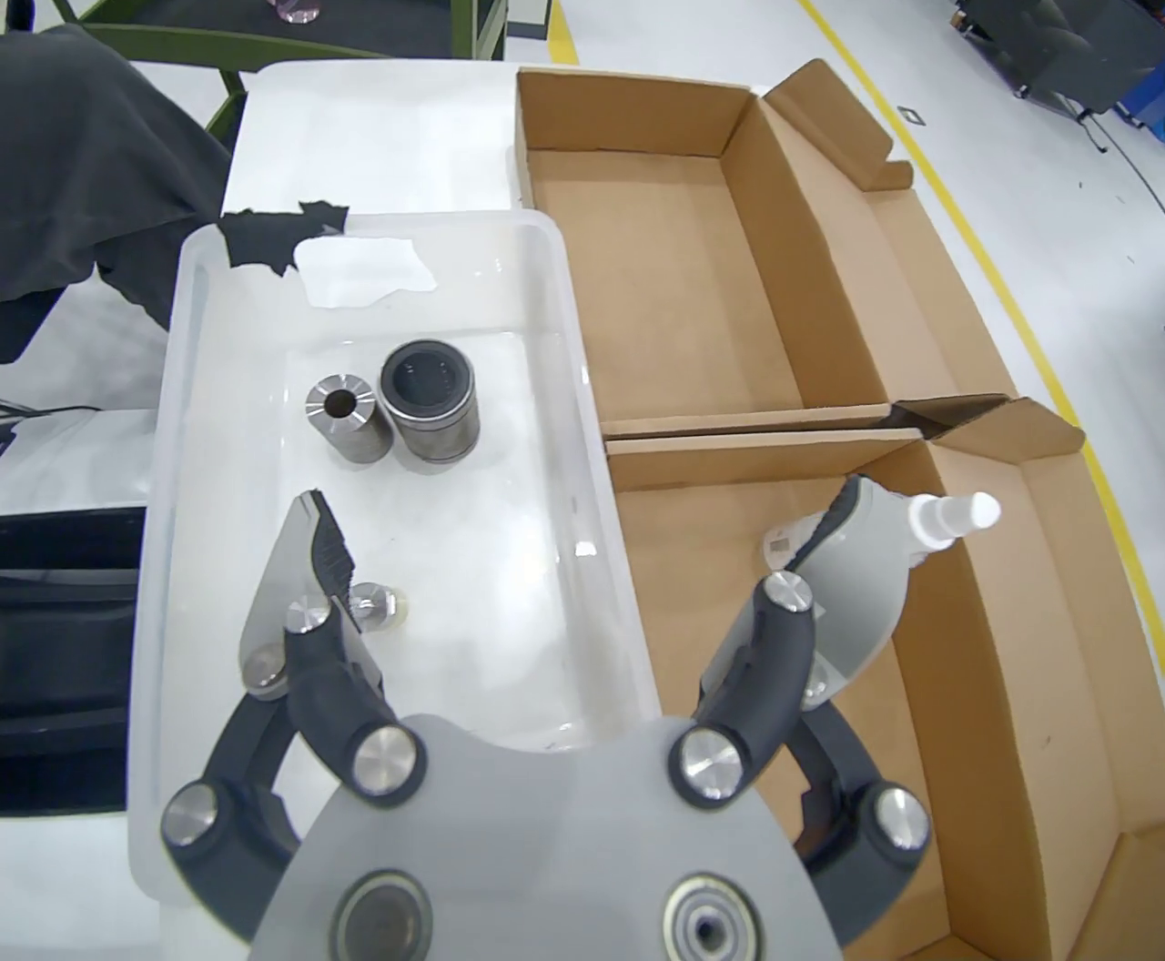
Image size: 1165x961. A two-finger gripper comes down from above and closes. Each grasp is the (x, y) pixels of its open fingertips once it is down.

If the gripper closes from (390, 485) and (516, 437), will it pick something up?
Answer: No

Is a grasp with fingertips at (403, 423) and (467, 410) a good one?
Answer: No

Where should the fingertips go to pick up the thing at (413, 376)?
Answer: [[370, 420], [492, 388]]

